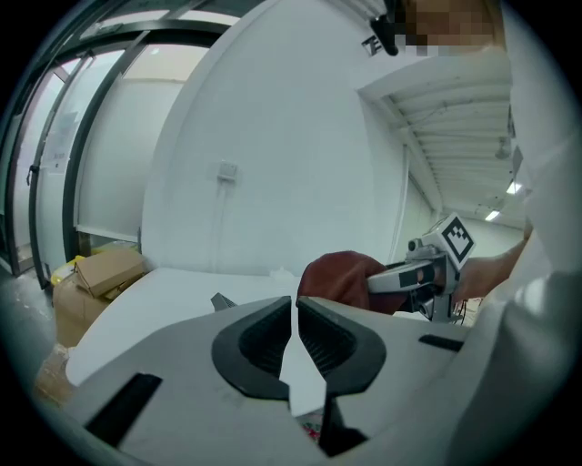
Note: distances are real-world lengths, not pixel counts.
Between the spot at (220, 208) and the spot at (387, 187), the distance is 163 cm.
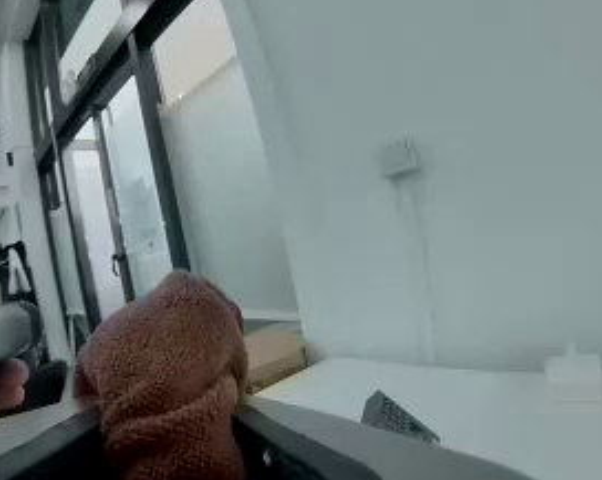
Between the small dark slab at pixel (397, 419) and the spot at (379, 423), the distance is 3 cm.
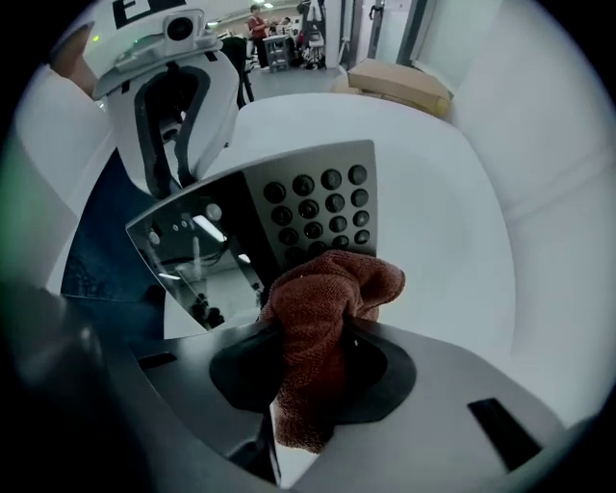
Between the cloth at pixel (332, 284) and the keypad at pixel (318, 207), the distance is 5 cm.
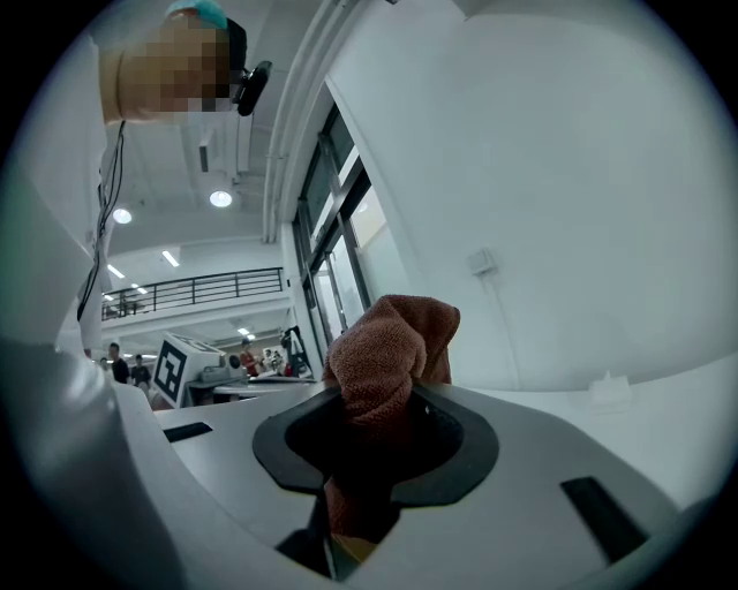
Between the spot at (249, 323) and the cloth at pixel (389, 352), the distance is 523 cm.
